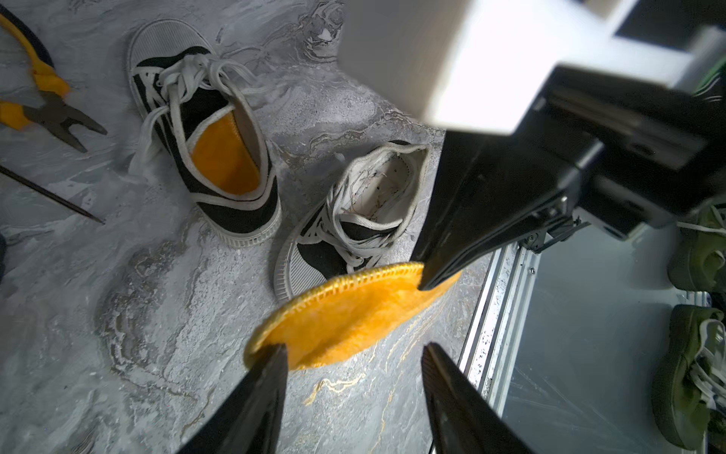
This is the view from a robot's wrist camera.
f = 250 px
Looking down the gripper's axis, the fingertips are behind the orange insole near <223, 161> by 19 cm.
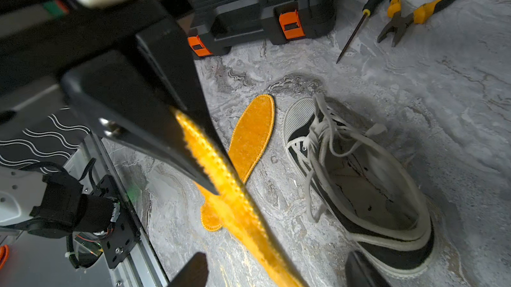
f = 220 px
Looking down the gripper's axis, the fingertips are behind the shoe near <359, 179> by 16 cm.
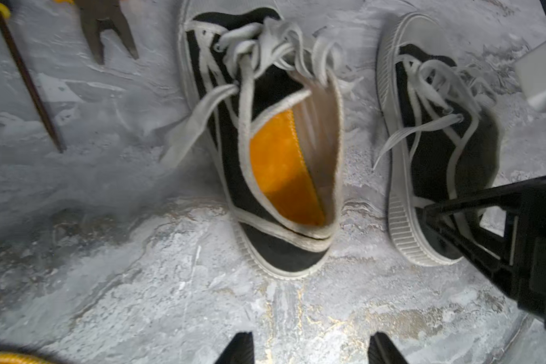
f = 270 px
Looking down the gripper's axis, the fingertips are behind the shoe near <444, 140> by 19 cm.
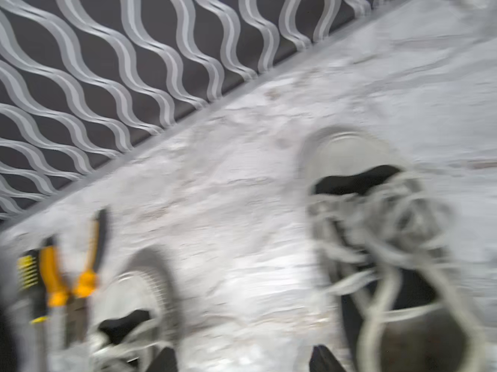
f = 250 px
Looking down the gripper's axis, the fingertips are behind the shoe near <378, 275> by 7 cm.
